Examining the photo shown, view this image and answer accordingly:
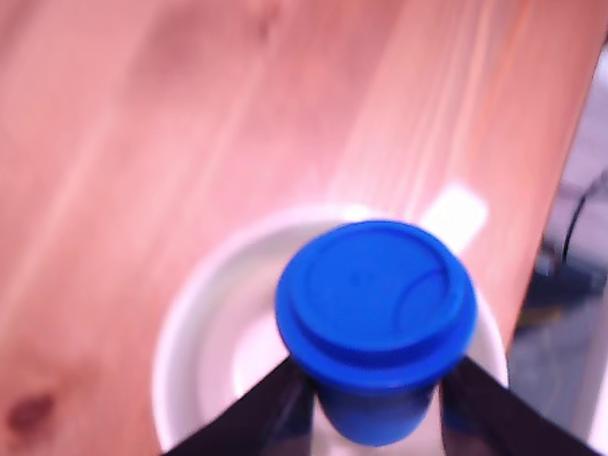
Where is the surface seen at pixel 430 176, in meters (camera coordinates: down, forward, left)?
(-0.021, 0.242, -0.051)

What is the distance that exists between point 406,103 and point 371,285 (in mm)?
161

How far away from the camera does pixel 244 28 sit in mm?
257

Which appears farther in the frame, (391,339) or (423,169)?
(423,169)

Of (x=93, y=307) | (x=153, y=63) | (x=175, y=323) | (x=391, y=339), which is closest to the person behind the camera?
(x=391, y=339)

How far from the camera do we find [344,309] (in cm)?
10.1

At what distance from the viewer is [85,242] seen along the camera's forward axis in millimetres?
233

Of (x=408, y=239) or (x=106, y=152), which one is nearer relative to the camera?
(x=408, y=239)

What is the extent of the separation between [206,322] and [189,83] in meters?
0.13

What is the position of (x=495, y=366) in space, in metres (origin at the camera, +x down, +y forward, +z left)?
(0.034, 0.147, -0.047)

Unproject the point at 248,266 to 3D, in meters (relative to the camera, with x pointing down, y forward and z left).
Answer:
(0.010, 0.160, 0.014)

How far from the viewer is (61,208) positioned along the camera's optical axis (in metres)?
0.24

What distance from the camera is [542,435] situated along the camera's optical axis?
0.09 m

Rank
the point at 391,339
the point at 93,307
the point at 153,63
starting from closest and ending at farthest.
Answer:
the point at 391,339 → the point at 93,307 → the point at 153,63

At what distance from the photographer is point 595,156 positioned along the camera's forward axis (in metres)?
1.05

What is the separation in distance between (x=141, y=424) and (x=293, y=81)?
143 millimetres

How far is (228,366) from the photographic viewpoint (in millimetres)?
162

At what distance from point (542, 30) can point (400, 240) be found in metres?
0.19

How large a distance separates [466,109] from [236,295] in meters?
0.14

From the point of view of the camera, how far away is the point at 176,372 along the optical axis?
147mm

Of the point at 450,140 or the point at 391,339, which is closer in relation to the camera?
the point at 391,339

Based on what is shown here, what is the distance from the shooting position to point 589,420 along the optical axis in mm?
209

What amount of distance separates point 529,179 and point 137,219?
6.12 inches
